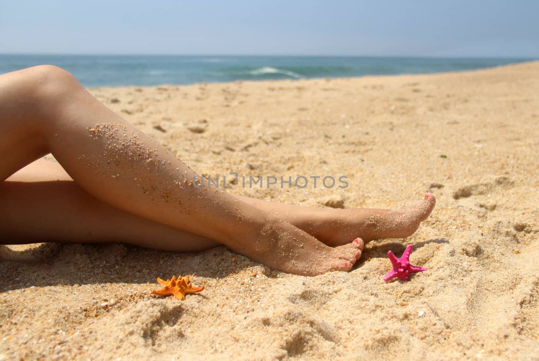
In this picture, how far from the camera is the orange starfish @ 177,288, in centimetres? Number only.
=> 72.9
In this picture, how far from the camera is the pink starfish @ 402,265, in centimetres? Number only.
=> 79.1
In this picture, how far from the camera is the spot at pixel 134,143, in centimetres? Number only.
=> 76.3
In this picture, how far from the camera is the spot at pixel 29,250, in centimetres? Number only.
=> 85.0
In this picture, how far from the camera is the spot at pixel 65,215, in centimetres? Number only.
=> 80.1
In this picture, how far from the camera is the spot at pixel 470,286, in centimetres? Number only.
=> 75.2
